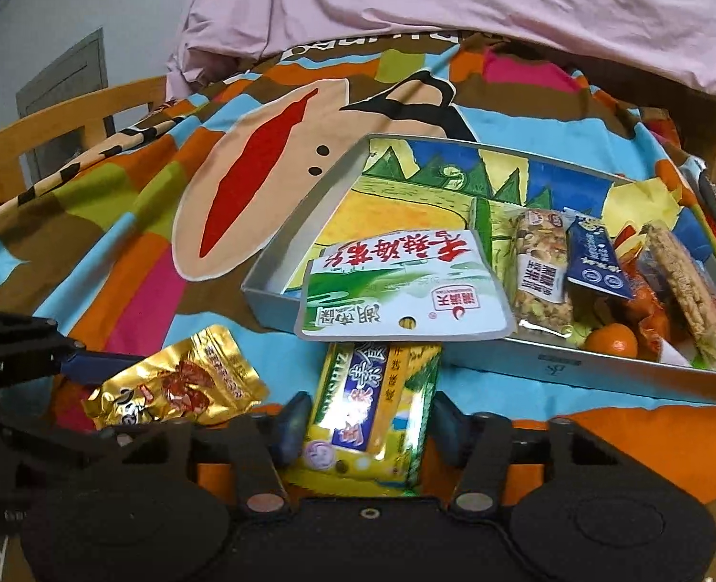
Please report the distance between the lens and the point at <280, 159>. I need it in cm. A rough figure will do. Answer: 35
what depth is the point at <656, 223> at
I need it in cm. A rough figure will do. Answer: 19
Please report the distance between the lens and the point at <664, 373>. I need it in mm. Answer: 134
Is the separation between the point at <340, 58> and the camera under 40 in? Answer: Yes.
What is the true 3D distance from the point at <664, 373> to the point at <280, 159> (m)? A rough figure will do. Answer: 0.37
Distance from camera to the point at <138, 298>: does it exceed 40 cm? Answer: No.
